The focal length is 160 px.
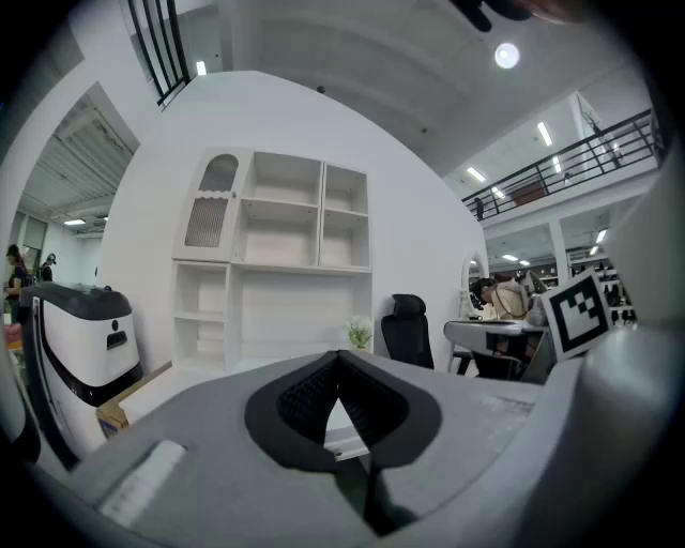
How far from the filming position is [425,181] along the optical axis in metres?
1.499

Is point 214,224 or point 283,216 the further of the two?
point 283,216

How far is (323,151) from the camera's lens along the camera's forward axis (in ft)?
3.671

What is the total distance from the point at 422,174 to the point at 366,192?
1099 millimetres

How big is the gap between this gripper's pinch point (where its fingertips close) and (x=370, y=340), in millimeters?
779

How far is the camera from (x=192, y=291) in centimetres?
69.2

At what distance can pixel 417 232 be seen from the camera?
1.324 meters

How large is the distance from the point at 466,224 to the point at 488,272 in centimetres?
73.3

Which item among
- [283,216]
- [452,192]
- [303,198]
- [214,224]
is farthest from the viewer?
[452,192]

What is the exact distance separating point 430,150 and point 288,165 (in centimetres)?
578.7

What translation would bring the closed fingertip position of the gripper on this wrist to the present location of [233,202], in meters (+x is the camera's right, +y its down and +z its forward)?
(-0.515, -0.386, 0.545)

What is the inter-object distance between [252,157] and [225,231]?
0.449m

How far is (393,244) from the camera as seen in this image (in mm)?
1208

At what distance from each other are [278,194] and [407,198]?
1.094 m

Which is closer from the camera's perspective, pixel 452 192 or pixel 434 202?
pixel 434 202

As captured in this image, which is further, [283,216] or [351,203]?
[351,203]

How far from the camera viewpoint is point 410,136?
3.807 metres

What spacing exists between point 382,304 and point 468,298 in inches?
42.77

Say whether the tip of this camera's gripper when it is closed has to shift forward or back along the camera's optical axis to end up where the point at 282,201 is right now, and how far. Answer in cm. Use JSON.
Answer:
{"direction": "forward", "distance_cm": 63.4}

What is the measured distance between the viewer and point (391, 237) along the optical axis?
1.210 metres

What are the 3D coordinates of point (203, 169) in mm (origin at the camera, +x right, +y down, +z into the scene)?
(-719, -543, 613)

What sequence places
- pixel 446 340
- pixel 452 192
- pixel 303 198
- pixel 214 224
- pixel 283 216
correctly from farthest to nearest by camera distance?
pixel 452 192
pixel 446 340
pixel 303 198
pixel 283 216
pixel 214 224

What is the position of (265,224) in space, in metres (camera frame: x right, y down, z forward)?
(-0.466, -0.302, 0.937)

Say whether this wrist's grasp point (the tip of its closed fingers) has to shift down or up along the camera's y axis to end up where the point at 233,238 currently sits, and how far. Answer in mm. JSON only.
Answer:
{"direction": "up", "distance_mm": 211}

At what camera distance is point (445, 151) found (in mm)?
3918

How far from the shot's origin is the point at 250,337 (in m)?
0.838

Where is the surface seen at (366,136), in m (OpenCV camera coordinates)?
(0.257, -1.346, 1.312)
